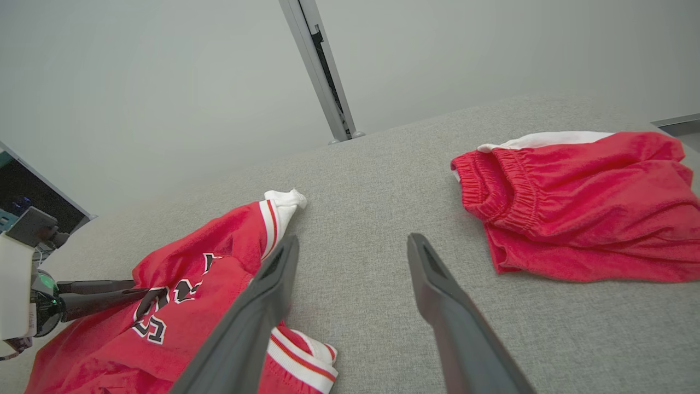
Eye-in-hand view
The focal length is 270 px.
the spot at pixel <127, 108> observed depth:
69.8cm
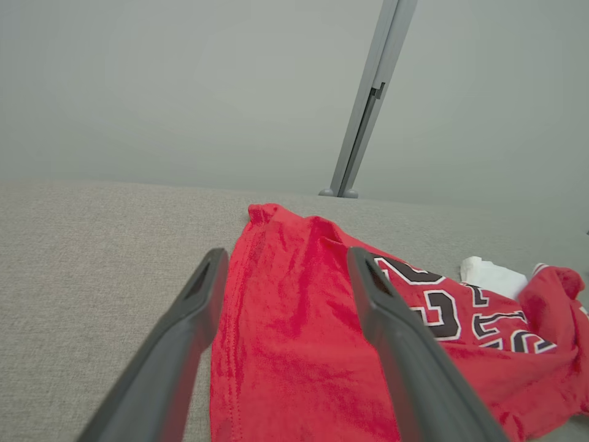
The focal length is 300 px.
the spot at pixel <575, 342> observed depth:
23.7cm
